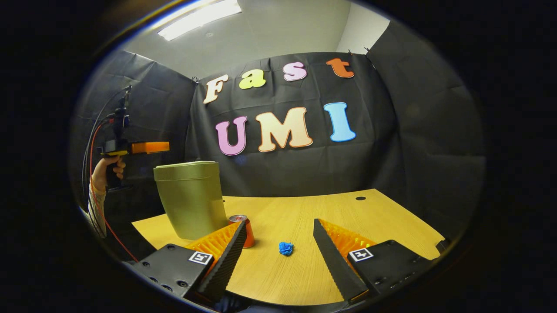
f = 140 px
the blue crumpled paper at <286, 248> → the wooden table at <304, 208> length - 0.35 m.
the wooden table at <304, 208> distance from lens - 0.64 m.
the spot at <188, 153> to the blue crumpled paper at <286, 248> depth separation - 0.73 m.
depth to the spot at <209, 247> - 0.09 m.
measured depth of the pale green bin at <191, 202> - 0.35 m.
